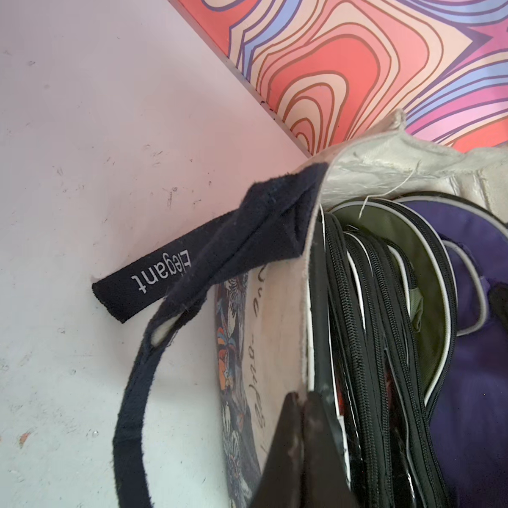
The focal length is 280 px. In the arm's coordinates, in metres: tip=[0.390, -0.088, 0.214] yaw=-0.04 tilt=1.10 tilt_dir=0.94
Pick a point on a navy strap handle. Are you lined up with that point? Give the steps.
Navy strap handle: pixel (163, 277)
Going straight down, the gripper lands at: (110, 387)
Gap right in the picture: about 0.013 m
Gap up in the picture: about 0.078 m
Picture right, in the arm's axes = (cos(yaw), sin(yaw)) = (cos(-0.04), sin(-0.04)) = (0.999, -0.040)
Picture up, in the arm's axes = (-sin(yaw), cos(yaw)) = (0.040, 0.999)
Move = gap right * picture right + gap up * picture up = 0.013 * (0.999, -0.040) + 0.078 * (0.040, 0.999) = (0.016, 0.077) m
Goal = tip + move = (0.390, -0.088) + (0.016, 0.077) = (0.406, -0.011) m
Length of the move = sqrt(0.016^2 + 0.077^2) = 0.079 m
Lined up (within 0.02 m)? 0.079 >= 0.02, so no
